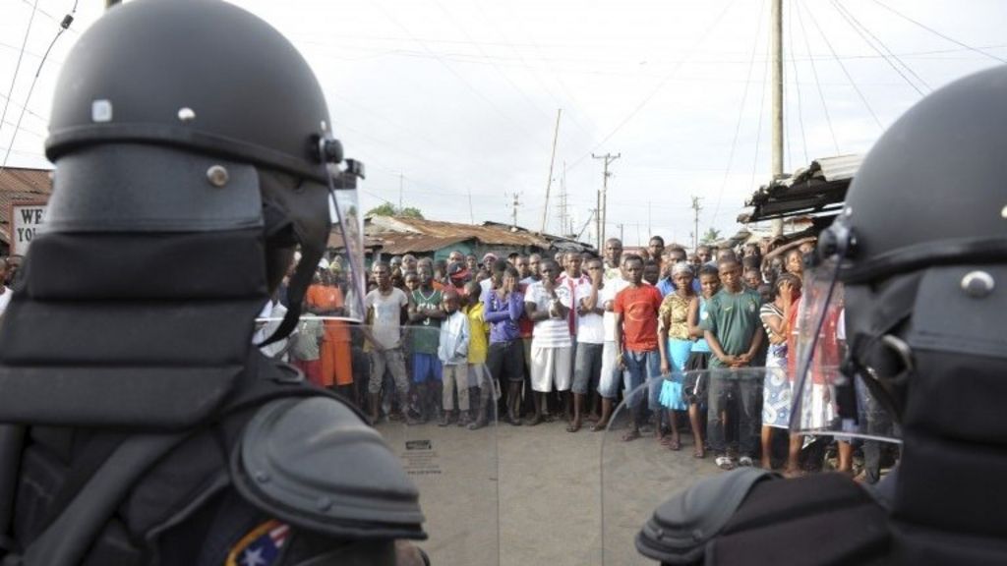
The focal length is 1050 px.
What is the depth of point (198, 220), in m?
1.656
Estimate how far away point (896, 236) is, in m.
1.618
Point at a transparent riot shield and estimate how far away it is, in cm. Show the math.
Location: (717, 444)
Endpoints: (600, 467), (876, 414)
Apparent size = sqrt((876 - 600)^2 + (467 - 414)^2) = 281 px
Actual size ≈ 55.0 cm
Distance from the camera = focal length * actual size / apparent size = 1050 * 55.0 / 281 = 205.5 cm
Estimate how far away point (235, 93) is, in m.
1.708
